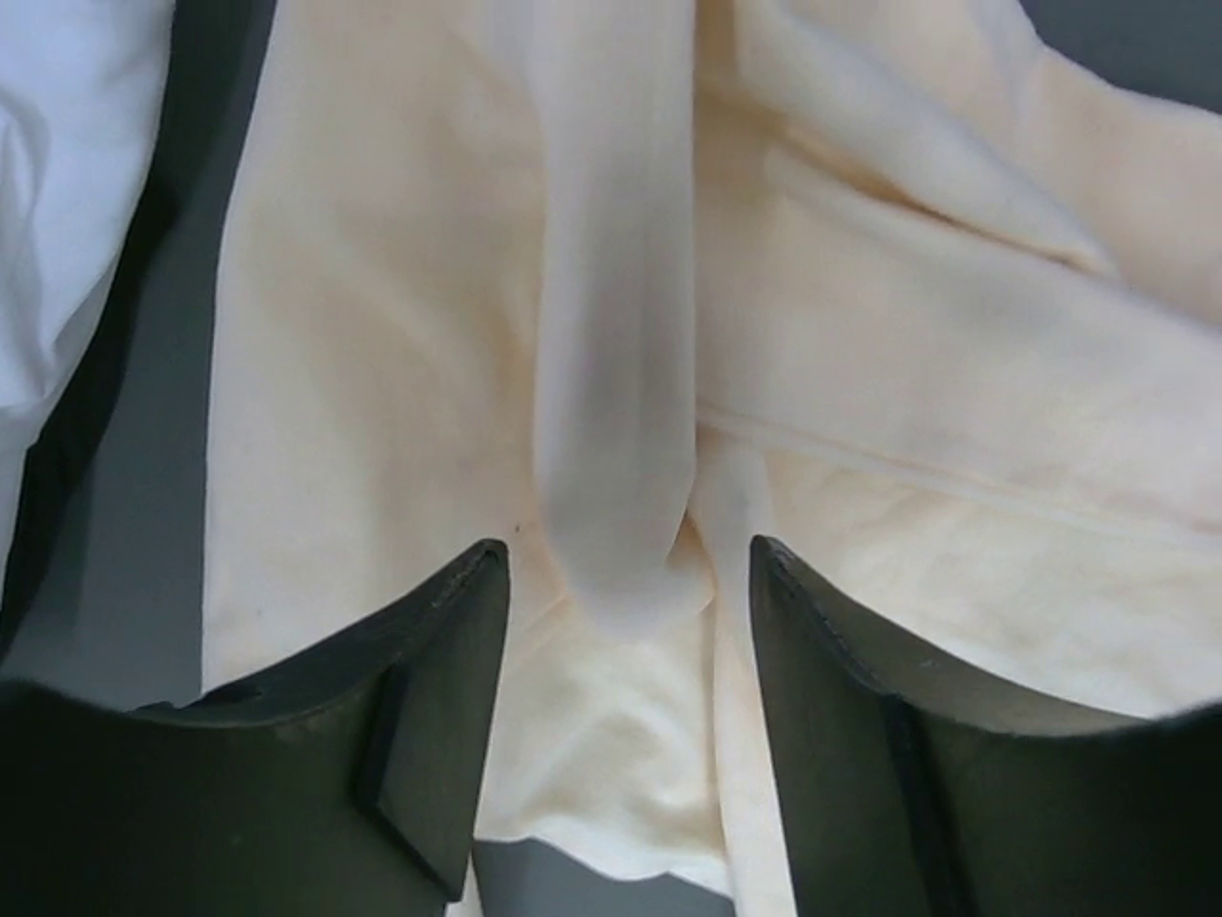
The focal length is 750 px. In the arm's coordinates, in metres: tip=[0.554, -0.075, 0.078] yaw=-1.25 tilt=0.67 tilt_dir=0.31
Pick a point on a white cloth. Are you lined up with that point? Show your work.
White cloth: at (83, 62)
Spot straight below the gripper: (625, 530)
Offset right in the image ≈ -0.101 m
Offset up in the image ≈ 0.095 m
Image right, in the arm's axes = (cos(yaw), sin(yaw)) = (cos(-1.25), sin(-1.25)) = (0.315, -0.949)
Image up, in the arm's axes = (-sin(yaw), cos(yaw)) = (0.949, 0.315)
Move = offset right * image right + offset up * image up = -0.101 * (0.315, -0.949) + 0.095 * (0.949, 0.315) = (0.058, 0.126) m
New position = tip + move = (0.554, -0.075) + (0.058, 0.126) = (0.612, 0.051) m
Distance to move = sqrt(0.058^2 + 0.126^2) = 0.139 m
Lined up (within 0.02 m)? 0.139 >= 0.02, so no
